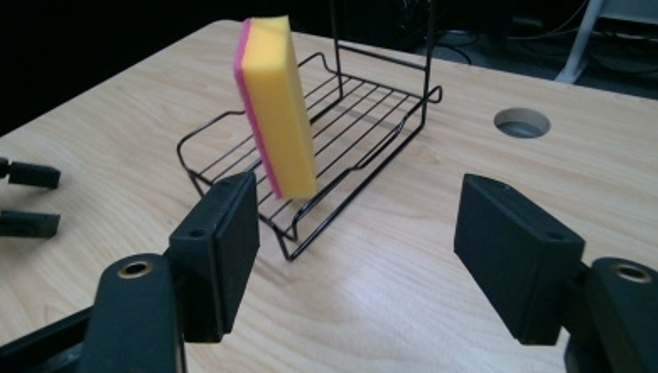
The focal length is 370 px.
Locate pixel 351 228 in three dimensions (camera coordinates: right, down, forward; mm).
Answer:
(18, 34, 292)

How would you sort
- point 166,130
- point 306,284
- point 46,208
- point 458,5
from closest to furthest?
point 306,284 < point 46,208 < point 166,130 < point 458,5

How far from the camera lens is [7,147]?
0.454m

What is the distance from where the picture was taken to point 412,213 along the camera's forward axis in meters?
0.294

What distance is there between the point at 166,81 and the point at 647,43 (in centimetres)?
192.5

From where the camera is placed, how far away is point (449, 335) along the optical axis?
8.84 inches

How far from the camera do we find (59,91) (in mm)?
712

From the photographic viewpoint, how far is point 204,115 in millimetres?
441

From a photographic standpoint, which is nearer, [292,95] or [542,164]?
[292,95]

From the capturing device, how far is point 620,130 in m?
0.326

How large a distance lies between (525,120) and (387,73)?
0.167m

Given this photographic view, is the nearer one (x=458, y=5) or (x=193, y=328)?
(x=193, y=328)

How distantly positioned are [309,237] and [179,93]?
0.317m

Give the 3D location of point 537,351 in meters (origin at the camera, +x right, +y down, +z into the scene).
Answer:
(0.121, 0.096, 0.211)

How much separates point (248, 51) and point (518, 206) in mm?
173

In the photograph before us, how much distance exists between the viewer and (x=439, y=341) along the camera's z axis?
22.2 centimetres

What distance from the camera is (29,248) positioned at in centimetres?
32.8

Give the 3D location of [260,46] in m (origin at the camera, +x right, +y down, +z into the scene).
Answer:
(-0.039, -0.081, 0.211)

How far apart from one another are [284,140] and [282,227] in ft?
0.313

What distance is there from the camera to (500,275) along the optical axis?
0.274ft

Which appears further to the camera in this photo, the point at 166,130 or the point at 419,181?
the point at 166,130

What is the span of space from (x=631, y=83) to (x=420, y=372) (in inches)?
69.06

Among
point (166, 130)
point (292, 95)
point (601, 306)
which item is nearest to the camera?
point (601, 306)
